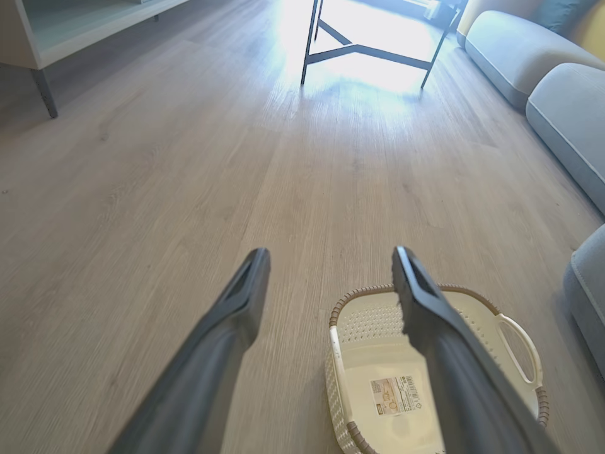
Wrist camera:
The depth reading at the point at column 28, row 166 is 77.5 cm.
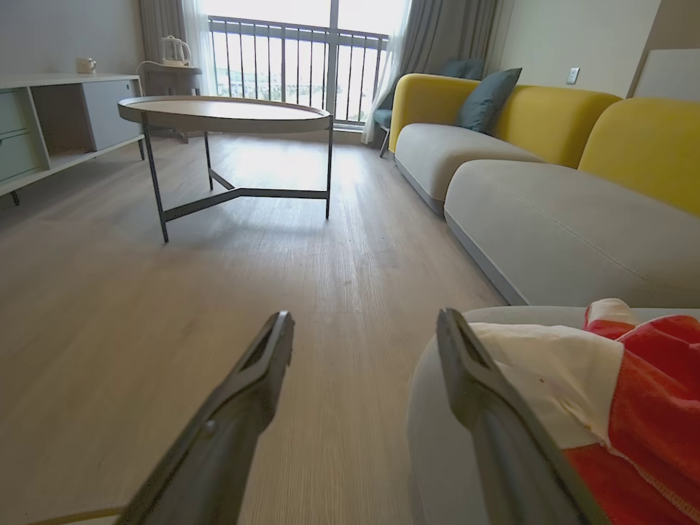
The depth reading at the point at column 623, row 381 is 23.7 cm.
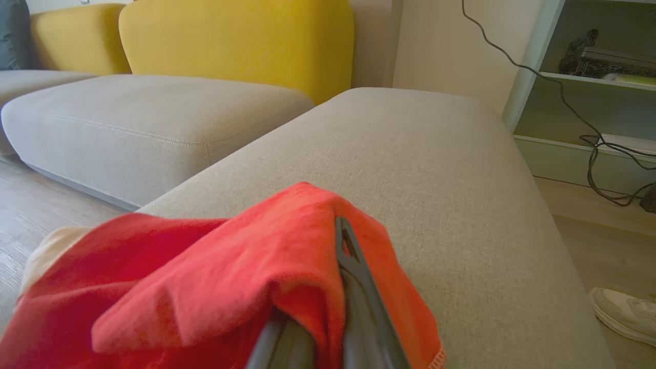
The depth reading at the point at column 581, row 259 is 63.5 cm.
